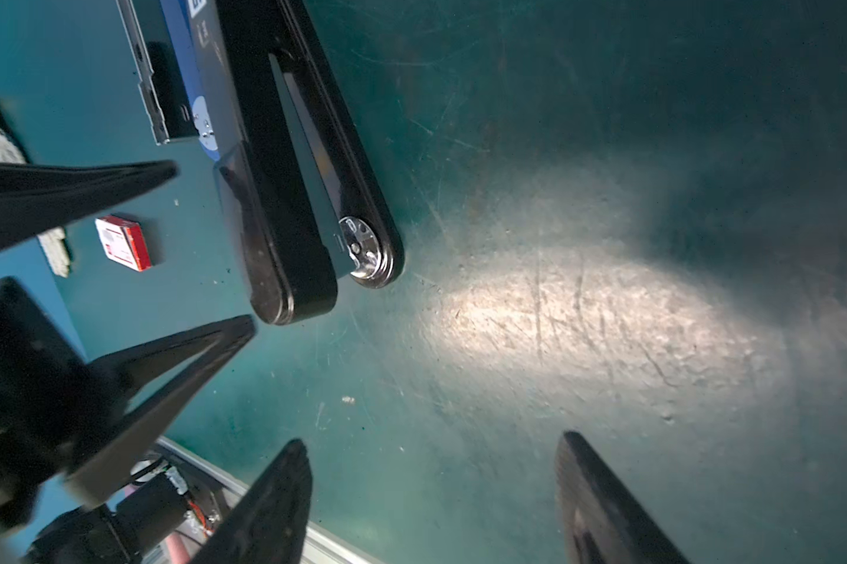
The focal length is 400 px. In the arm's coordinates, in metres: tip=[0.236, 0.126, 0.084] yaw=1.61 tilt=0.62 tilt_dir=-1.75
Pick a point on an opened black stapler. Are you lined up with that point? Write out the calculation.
Opened black stapler: at (249, 91)
Where the gripper would land, going straight down: (532, 313)
Offset right in the image ≈ -0.105 m
Offset up in the image ≈ 0.075 m
Image right, in the arm's axes = (cos(yaw), sin(yaw)) = (cos(1.61), sin(1.61)) = (-0.039, 0.999)
Image up, in the arm's axes = (-sin(yaw), cos(yaw)) = (-0.999, -0.039)
Move = offset right × image right + offset up × image up = -0.105 × (-0.039, 0.999) + 0.075 × (-0.999, -0.039) = (-0.071, -0.108) m
Target = tip + move = (0.236, 0.126) + (-0.071, -0.108) = (0.165, 0.018) m
Length of the move = √((-0.071)² + (-0.108)²) = 0.129 m
Lined up (within 0.02 m)? 0.129 ≥ 0.02, so no
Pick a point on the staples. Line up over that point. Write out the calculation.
Staples: at (122, 242)
Where the gripper would land, going straight down: (532, 313)
Offset right in the image ≈ -0.363 m
Offset up in the image ≈ -0.046 m, ignoring height (the point only appears above the landing spot because of the viewpoint)
Image right, in the arm's axes = (cos(yaw), sin(yaw)) = (cos(1.61), sin(1.61)) = (-0.039, 0.999)
Image up, in the arm's axes = (-sin(yaw), cos(yaw)) = (-0.999, -0.039)
Move = offset right × image right + offset up × image up = -0.363 × (-0.039, 0.999) + (-0.046) × (-0.999, -0.039) = (0.060, -0.361) m
Target = tip + move = (0.236, 0.126) + (0.060, -0.361) = (0.296, -0.235) m
Length of the move = √(0.060² + (-0.361)²) = 0.366 m
Lined up before the move (within 0.02 m)? 0.366 ≥ 0.02, so no
